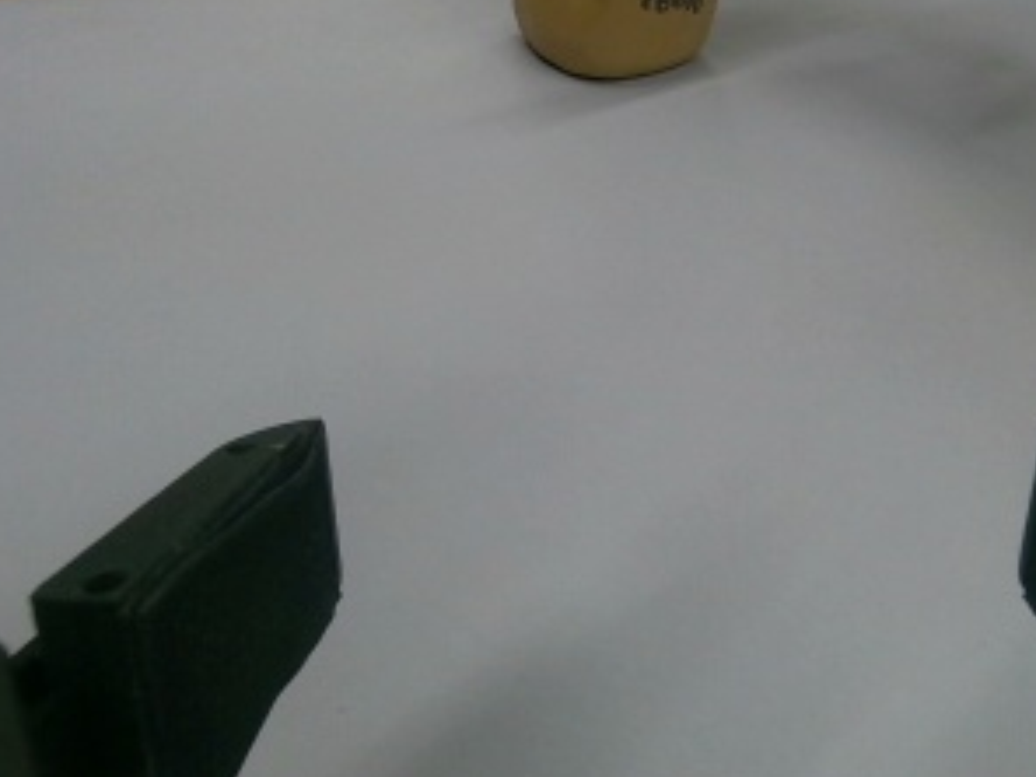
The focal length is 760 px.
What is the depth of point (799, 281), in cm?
23.2
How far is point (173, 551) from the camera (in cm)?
6.3
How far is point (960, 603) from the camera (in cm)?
16.1
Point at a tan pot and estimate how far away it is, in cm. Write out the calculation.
Location: (607, 29)
Opposite edges: (523, 31), (708, 31)
Apparent span = 708 - 523 = 185 px
True span ≈ 7.8 cm
Distance = focal length × true span / apparent span = 760 × 7.8 / 185 = 32.0 cm
